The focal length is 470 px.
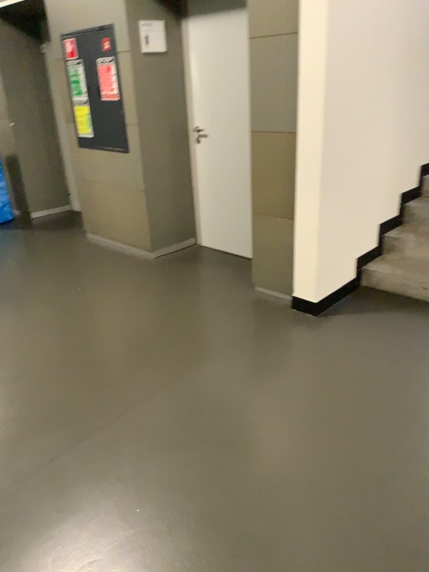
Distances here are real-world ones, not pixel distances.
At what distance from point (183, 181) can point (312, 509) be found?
2.91m

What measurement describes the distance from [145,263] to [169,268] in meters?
0.24

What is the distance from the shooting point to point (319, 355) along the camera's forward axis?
2.53 metres

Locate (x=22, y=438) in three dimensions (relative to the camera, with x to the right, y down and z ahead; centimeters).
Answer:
(-83, 69, 206)

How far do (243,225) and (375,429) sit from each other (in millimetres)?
2220

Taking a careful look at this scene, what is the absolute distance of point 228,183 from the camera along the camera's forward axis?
12.8 feet

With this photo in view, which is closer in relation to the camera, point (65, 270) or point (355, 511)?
point (355, 511)

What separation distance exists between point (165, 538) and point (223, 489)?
0.27 meters

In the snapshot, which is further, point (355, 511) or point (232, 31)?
point (232, 31)

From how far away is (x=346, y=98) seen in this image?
2.51 meters

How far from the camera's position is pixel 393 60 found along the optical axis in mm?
2768

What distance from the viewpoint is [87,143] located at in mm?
4301

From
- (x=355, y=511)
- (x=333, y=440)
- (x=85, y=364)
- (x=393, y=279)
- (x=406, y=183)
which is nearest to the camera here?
(x=355, y=511)

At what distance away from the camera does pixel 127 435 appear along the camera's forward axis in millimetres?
2031

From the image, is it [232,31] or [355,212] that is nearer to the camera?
[355,212]

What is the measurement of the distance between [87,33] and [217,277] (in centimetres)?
221

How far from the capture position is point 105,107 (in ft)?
13.0

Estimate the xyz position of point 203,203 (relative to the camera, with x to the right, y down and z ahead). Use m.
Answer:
(-0.09, -0.67, 4.18)

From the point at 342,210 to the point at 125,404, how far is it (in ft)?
5.33

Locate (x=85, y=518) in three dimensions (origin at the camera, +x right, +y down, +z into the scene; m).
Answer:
(-0.45, 0.84, 1.67)

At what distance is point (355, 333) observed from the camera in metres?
2.71

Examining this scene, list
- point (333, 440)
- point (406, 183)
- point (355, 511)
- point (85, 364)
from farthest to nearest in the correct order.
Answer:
point (406, 183) > point (85, 364) > point (333, 440) > point (355, 511)

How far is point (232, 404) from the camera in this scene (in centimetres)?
219
